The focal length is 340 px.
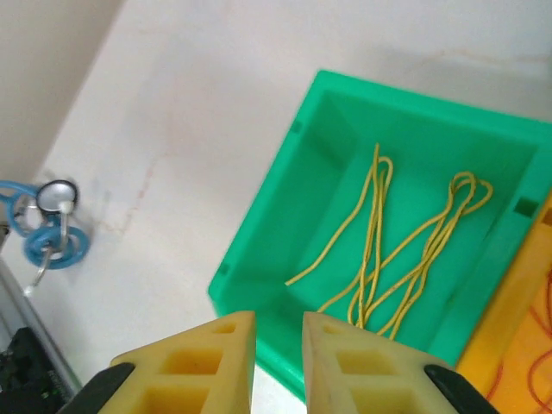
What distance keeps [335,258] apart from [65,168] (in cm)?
36.6

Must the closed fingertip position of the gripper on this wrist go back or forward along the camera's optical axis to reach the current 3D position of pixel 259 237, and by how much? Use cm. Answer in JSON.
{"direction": "forward", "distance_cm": 10.1}

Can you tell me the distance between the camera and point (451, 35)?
0.767 feet

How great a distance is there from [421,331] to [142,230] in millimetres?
263

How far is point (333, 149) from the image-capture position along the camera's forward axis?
219mm

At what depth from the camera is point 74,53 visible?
480 millimetres

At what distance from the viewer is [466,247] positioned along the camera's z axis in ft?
0.66

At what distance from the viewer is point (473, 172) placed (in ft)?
0.62

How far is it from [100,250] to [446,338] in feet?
1.12

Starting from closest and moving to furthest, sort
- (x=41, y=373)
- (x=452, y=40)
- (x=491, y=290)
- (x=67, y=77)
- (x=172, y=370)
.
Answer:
(x=172, y=370) < (x=491, y=290) < (x=452, y=40) < (x=41, y=373) < (x=67, y=77)

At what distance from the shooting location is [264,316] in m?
0.23

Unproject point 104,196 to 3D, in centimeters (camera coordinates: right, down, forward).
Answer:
(-18.9, -1.2, 37.7)

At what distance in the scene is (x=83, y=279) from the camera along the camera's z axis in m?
0.37

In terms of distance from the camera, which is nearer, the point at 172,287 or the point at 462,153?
the point at 462,153

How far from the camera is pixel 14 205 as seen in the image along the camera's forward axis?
1.436 ft

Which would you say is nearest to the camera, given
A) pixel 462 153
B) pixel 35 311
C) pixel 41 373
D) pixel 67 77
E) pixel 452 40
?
pixel 462 153

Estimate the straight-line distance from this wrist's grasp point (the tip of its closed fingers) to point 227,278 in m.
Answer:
0.10

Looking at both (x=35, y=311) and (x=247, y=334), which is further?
(x=35, y=311)

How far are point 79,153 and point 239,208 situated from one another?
0.25m

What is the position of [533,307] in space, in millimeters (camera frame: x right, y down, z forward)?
(139, 54, 181)

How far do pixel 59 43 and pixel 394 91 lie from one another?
0.49 meters

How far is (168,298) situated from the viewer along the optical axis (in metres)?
0.31

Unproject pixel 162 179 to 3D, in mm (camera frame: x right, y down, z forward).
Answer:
(-112, -27, 339)

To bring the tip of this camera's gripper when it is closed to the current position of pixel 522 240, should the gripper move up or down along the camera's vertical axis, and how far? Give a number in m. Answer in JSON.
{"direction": "up", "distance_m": 0.021}

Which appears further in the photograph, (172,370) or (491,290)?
(491,290)

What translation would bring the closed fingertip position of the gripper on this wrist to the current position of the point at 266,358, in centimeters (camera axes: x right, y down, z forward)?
(-0.6, 6.0, 11.5)

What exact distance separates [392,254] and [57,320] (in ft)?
1.21
